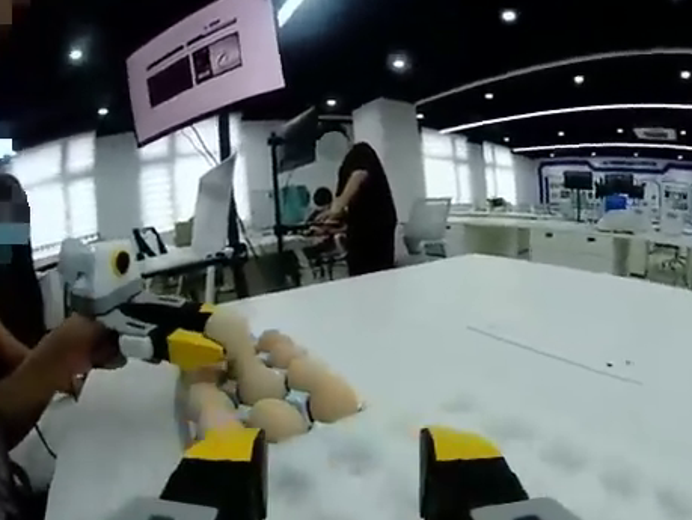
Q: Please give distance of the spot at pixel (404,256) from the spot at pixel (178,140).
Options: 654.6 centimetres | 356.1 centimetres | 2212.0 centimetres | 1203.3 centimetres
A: 356.1 centimetres
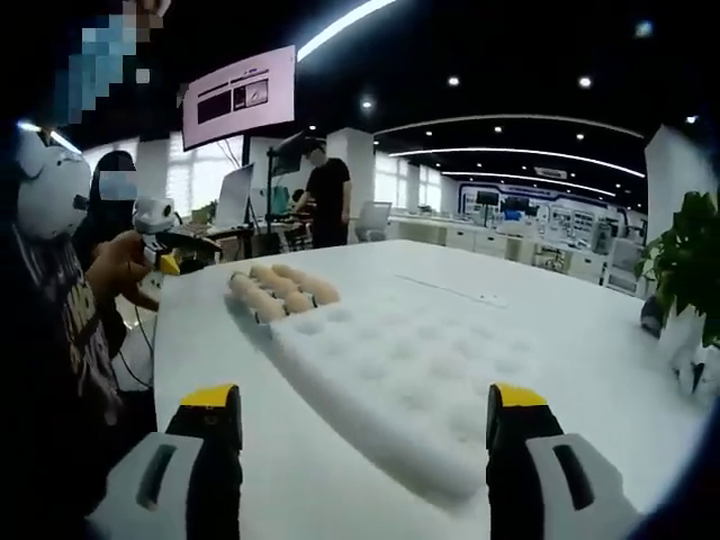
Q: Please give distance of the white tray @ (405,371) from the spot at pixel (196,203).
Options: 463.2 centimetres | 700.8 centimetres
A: 463.2 centimetres
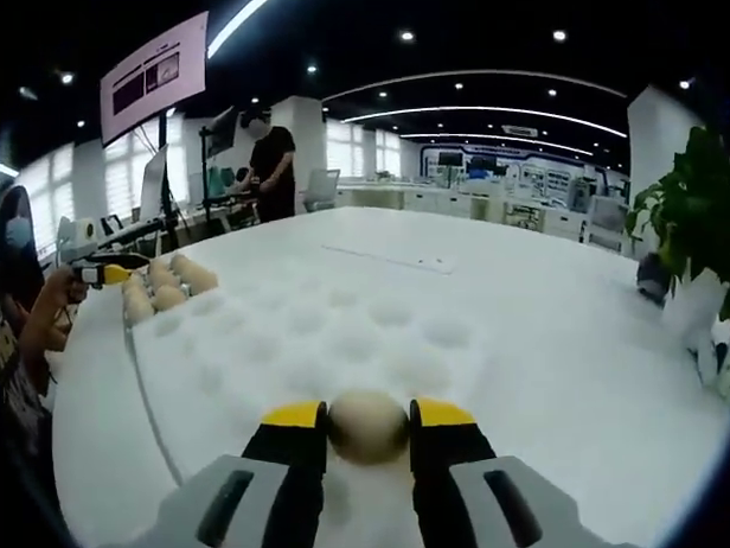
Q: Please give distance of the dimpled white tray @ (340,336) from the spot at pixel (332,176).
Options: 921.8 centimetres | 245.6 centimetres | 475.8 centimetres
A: 245.6 centimetres
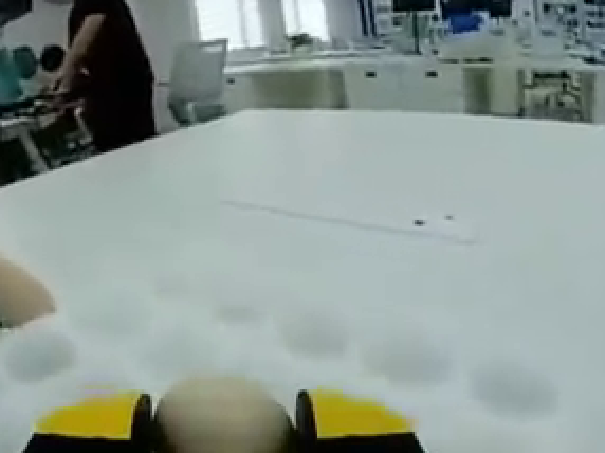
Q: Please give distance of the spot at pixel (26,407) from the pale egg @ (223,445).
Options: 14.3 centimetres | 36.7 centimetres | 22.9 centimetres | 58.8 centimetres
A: 14.3 centimetres
